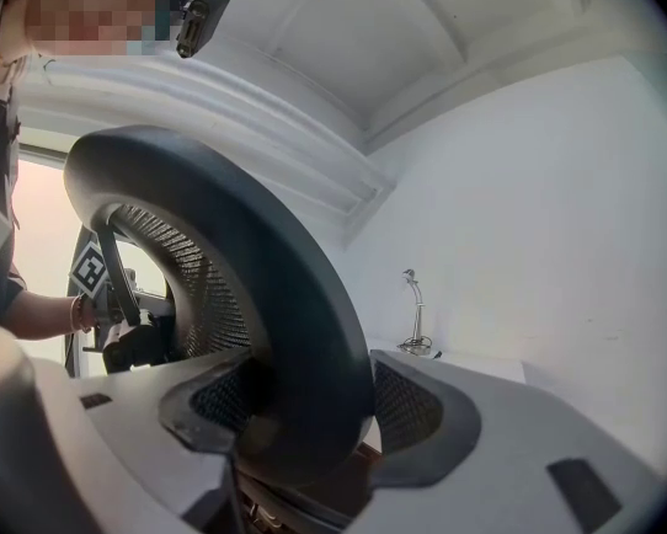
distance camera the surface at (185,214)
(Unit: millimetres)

67

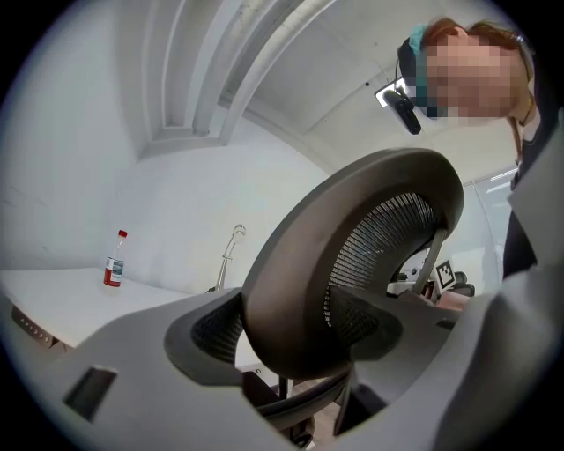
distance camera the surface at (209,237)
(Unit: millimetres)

763

